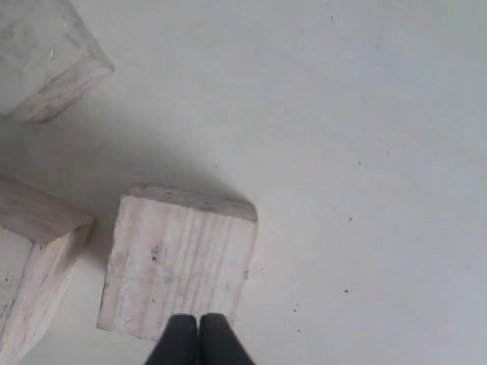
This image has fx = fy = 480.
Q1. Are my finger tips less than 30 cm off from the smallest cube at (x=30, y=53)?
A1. yes

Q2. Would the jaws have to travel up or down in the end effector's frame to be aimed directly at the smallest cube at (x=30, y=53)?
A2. up

